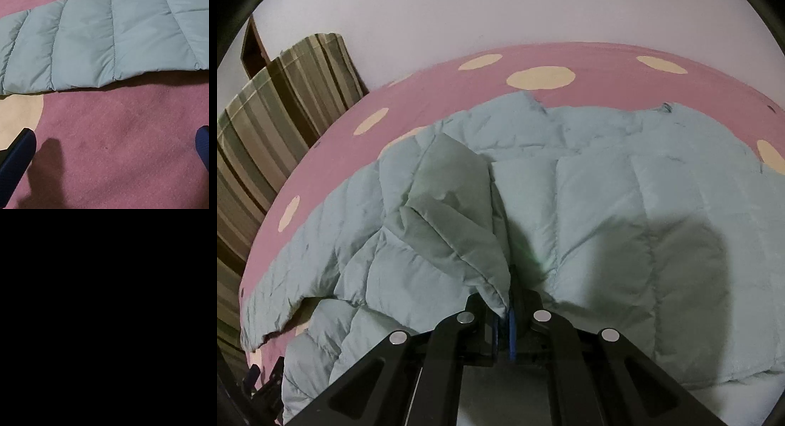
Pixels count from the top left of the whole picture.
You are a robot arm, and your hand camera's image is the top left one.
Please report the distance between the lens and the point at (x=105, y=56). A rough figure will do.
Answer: 13 cm
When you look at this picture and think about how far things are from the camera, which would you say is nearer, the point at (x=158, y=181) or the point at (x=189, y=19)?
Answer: The point at (x=158, y=181)
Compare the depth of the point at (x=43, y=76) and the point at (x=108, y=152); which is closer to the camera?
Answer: The point at (x=108, y=152)
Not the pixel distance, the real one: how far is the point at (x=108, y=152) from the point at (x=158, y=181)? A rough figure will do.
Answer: 3 cm
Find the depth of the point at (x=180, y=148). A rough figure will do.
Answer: 10 cm
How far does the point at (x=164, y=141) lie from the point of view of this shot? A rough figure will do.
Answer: 10 cm
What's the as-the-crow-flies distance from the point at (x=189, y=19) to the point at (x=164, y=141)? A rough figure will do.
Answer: 10 cm
